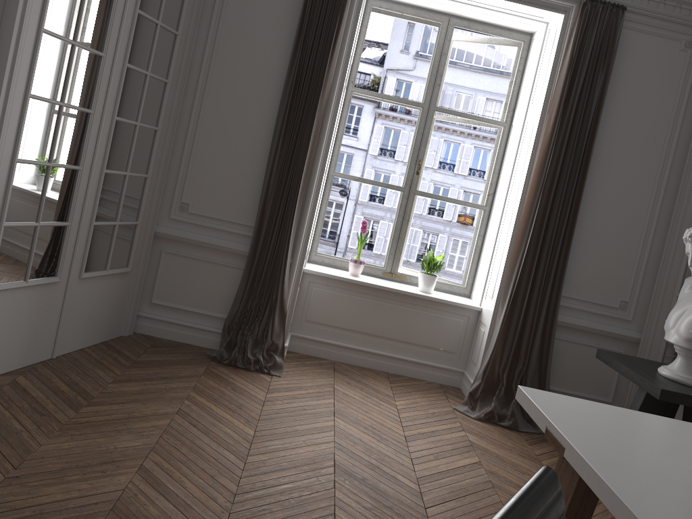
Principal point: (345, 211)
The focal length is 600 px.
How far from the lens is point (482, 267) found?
5.03 metres

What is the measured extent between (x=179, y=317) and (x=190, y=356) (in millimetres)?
390

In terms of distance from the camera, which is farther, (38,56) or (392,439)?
(392,439)

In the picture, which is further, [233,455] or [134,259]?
[134,259]

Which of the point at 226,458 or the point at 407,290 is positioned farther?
the point at 407,290

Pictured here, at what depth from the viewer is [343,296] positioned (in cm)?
485

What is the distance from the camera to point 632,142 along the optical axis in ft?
14.7

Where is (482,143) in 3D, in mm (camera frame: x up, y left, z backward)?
(895, -1807, -7928)

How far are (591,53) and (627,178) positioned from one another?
0.97m

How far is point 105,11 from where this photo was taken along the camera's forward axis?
3.39 meters

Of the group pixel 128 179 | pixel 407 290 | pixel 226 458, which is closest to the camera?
pixel 226 458

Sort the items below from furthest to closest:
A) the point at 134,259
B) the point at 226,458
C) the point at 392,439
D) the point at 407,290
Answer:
the point at 407,290, the point at 134,259, the point at 392,439, the point at 226,458

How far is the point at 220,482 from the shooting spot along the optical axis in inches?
105

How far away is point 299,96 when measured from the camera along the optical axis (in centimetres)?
434

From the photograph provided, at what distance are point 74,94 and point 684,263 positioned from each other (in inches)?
163

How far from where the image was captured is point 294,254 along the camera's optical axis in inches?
174

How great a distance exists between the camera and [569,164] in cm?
433

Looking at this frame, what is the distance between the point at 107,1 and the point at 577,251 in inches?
143

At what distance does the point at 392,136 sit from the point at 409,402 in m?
4.41

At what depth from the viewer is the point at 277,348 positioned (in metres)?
4.31

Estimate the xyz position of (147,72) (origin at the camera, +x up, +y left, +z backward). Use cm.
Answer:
(89, 128, -386)

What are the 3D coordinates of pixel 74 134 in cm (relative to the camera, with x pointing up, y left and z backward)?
(43, 153, -337)

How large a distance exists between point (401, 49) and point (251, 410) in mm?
5667
